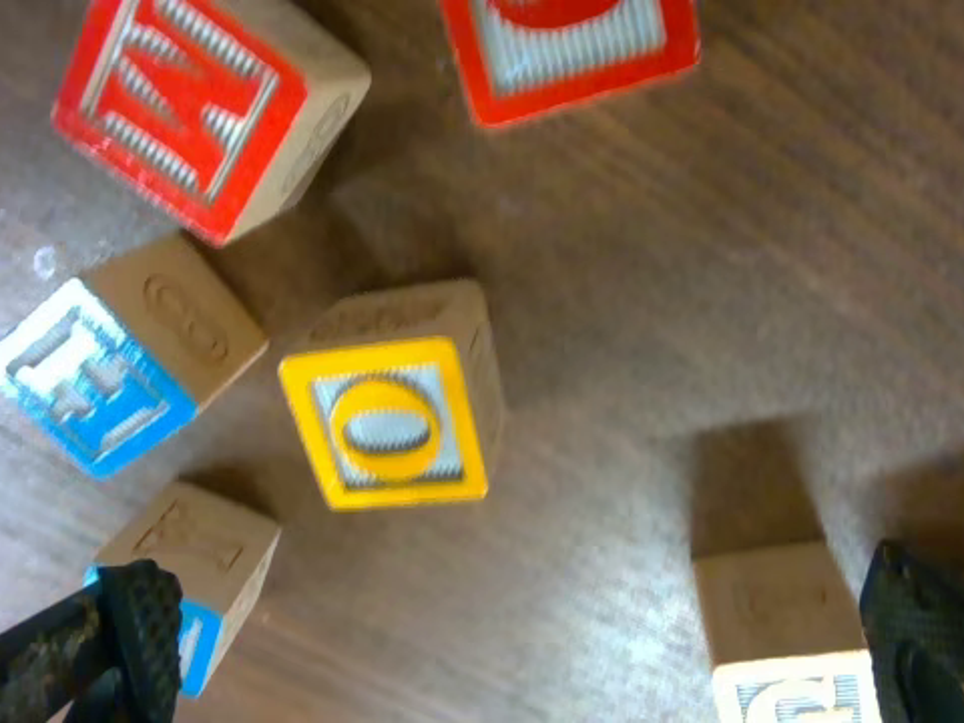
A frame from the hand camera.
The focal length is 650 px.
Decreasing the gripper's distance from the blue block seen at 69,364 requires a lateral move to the left.
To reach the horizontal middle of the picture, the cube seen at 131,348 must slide right.
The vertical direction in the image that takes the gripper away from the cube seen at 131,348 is down.
